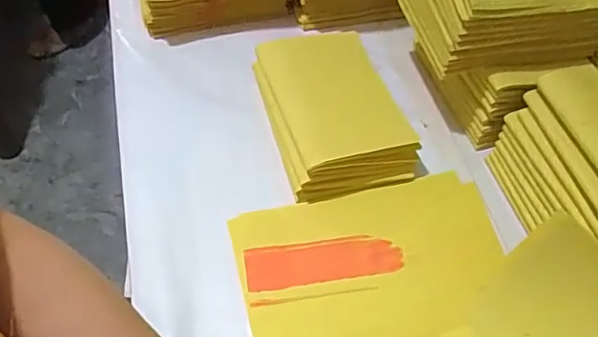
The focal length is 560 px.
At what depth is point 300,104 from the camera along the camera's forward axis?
0.57 meters

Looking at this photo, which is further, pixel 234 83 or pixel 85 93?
pixel 85 93

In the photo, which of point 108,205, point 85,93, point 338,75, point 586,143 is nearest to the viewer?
point 586,143

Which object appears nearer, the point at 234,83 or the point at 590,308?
the point at 590,308

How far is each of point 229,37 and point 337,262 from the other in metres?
0.31

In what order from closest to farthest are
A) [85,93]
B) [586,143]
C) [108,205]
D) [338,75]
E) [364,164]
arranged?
[586,143] < [364,164] < [338,75] < [108,205] < [85,93]

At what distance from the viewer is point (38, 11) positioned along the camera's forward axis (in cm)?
192.8

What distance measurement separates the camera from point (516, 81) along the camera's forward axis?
1.658 feet

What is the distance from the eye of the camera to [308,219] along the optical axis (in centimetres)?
51.3

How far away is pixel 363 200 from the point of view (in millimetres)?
527

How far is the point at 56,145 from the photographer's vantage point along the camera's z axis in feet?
5.68

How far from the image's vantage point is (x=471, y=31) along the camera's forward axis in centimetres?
47.1

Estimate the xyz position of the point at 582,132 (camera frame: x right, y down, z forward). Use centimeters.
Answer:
(22.7, -2.9, 45.2)

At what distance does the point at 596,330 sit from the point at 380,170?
213 millimetres

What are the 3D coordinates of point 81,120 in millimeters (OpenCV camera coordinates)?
(-674, -149, 1749)

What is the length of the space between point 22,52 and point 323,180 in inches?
67.13

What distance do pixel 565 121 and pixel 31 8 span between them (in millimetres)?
1905

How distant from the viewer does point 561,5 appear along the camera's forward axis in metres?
0.48

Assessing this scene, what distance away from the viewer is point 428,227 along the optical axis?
51.1 centimetres

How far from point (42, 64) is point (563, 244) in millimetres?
1891

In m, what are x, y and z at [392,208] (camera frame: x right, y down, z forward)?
(0.087, 0.036, 0.521)

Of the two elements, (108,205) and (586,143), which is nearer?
(586,143)

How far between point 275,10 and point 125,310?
0.44 m
